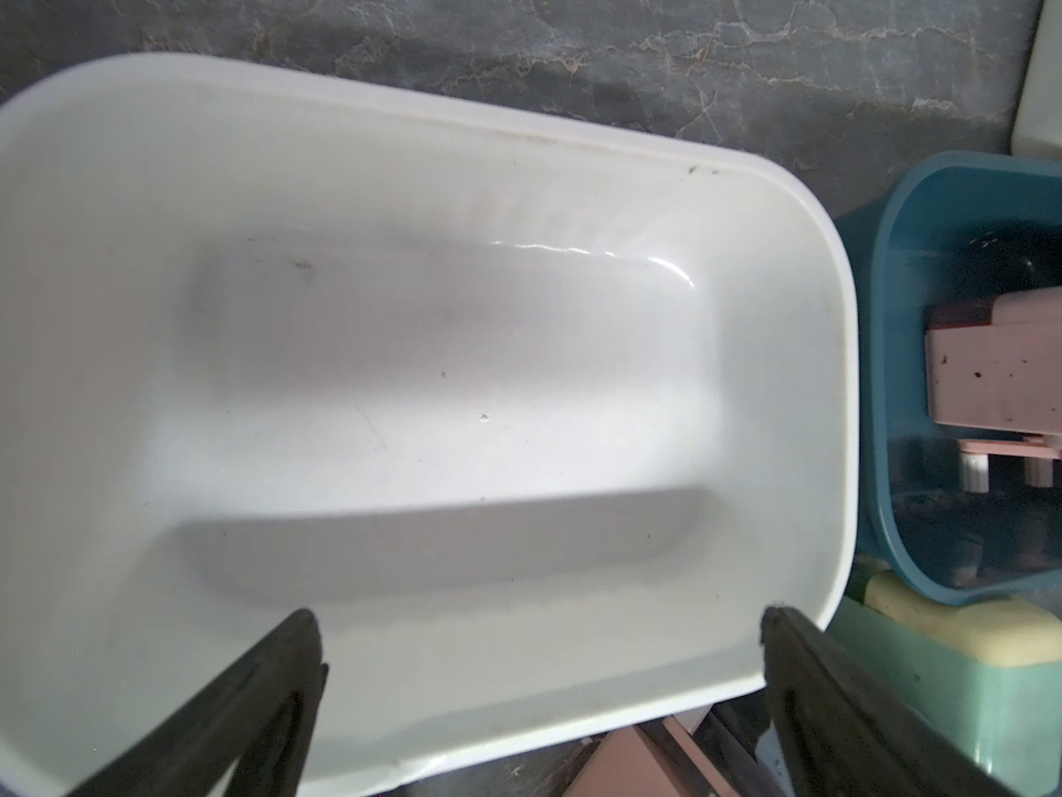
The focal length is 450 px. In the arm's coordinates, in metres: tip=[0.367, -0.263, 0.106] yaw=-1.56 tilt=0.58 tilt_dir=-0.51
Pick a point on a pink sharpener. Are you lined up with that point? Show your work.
Pink sharpener: at (1050, 360)
Where the gripper would land: (468, 526)
Offset right in the image ≈ 0.257 m
Offset up in the image ≈ 0.063 m
Image right, in the arm's axes = (cos(yaw), sin(yaw)) = (cos(-1.56), sin(-1.56)) = (0.011, -1.000)
Image up, in the arm's axes = (-sin(yaw), cos(yaw)) = (1.000, 0.011)
Move = offset right * image right + offset up * image up = 0.257 * (0.011, -1.000) + 0.063 * (1.000, 0.011) = (0.066, -0.256) m
Target = tip + move = (0.367, -0.263) + (0.066, -0.256) = (0.433, -0.519) m
Distance to move = sqrt(0.066^2 + (-0.256)^2) = 0.264 m
Lined up (within 0.02 m)? 0.264 >= 0.02, so no
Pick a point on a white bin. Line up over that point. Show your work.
White bin: at (421, 366)
Where the gripper would land: (468, 526)
Offset right in the image ≈ -0.018 m
Offset up in the image ≈ 0.060 m
Image right, in the arm's axes = (cos(yaw), sin(yaw)) = (cos(-1.56), sin(-1.56)) = (0.011, -1.000)
Image up, in the arm's axes = (-sin(yaw), cos(yaw)) = (1.000, 0.011)
Move = offset right * image right + offset up * image up = -0.018 * (0.011, -1.000) + 0.060 * (1.000, 0.011) = (0.060, 0.019) m
Target = tip + move = (0.367, -0.263) + (0.060, 0.019) = (0.427, -0.244) m
Distance to move = sqrt(0.060^2 + 0.019^2) = 0.063 m
Lined up to begin with (within 0.02 m)? 0.063 >= 0.02, so no
